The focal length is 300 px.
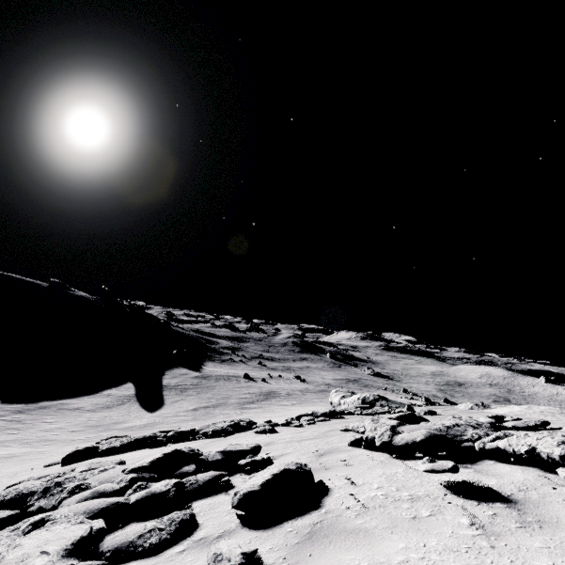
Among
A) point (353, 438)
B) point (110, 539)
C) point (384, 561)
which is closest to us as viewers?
point (384, 561)

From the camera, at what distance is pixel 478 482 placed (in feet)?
13.6

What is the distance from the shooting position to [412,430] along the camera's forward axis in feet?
20.5

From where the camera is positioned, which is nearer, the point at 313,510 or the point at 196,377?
the point at 313,510

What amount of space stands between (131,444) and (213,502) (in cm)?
1020

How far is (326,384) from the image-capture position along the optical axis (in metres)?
75.4

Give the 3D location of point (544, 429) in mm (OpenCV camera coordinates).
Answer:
(7465, 4256, 8707)

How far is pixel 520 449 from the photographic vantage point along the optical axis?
15.0 feet

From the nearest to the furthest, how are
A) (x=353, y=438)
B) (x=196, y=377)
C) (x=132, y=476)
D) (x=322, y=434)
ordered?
(x=132, y=476)
(x=353, y=438)
(x=322, y=434)
(x=196, y=377)

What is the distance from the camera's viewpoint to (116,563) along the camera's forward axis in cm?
326

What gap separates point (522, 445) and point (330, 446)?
4.21 meters

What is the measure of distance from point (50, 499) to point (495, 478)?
7.72m

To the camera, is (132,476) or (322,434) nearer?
(132,476)

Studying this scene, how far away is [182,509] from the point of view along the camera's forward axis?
467cm

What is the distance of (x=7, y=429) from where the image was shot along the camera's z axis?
93.7 feet

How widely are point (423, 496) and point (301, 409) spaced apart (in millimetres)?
38818

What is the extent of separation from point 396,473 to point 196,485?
11.0 feet

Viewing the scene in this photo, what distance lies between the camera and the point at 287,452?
753cm

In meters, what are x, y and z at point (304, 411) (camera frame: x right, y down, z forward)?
(2.68, 16.52, 38.00)

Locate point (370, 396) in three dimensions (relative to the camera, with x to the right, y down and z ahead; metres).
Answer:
(8.02, 10.60, 27.59)

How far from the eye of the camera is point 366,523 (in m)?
3.12

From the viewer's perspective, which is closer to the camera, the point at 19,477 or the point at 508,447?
the point at 508,447

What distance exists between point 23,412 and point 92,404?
749cm
